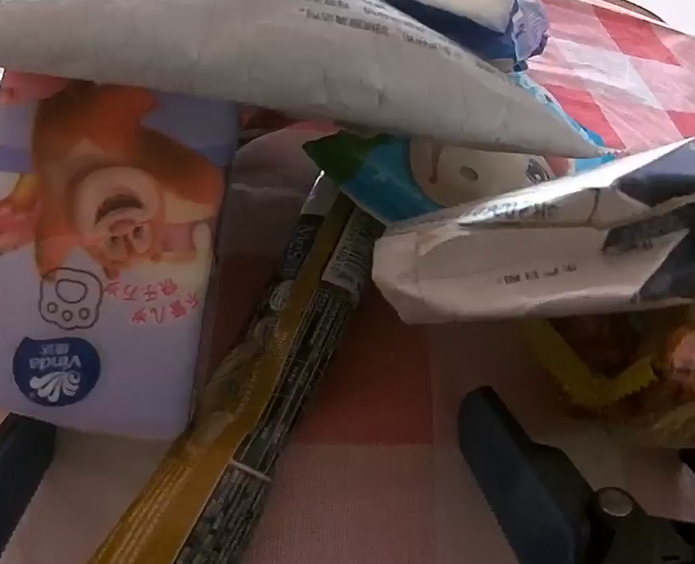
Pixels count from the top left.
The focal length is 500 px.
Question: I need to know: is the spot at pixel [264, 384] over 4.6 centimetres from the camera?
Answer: Yes

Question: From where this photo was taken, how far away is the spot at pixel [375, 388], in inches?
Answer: Around 4.5 inches.

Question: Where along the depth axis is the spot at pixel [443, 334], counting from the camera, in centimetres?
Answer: Its depth is about 12.6 centimetres.

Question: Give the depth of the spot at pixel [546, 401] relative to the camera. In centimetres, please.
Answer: The camera is 12.0 centimetres from the spot at pixel [546, 401].

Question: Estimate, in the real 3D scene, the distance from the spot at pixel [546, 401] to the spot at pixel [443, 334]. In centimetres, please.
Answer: Best guess: 3.3 centimetres.

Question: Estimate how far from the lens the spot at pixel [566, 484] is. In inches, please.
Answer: Somewhere near 3.1 inches.

